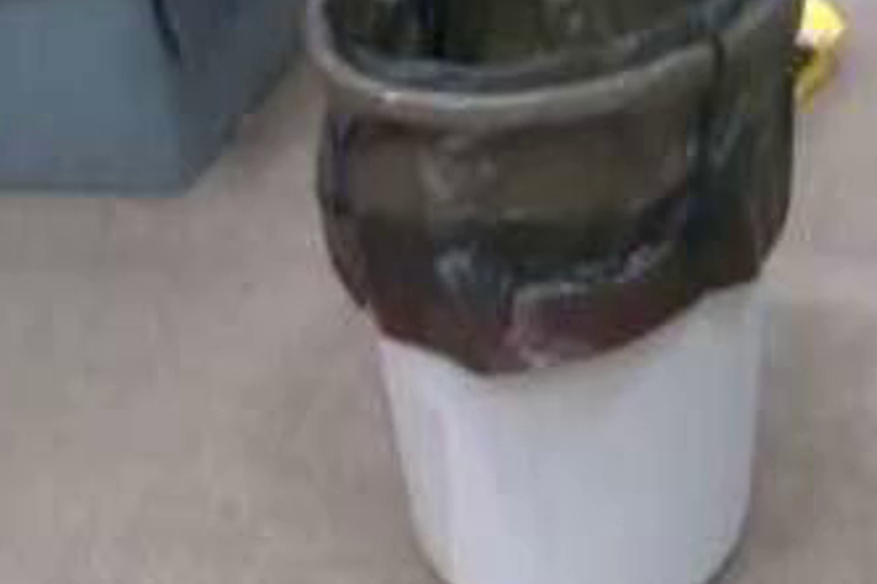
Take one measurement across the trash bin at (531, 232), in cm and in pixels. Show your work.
Real size ≈ 22.2 cm
Edge pixels: (323, 215), (768, 252)
Apparent size = √((768 − 323)² + (252 − 215)²) = 447 px
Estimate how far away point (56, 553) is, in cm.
78.6
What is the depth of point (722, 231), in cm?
60.1
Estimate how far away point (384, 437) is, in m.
0.827
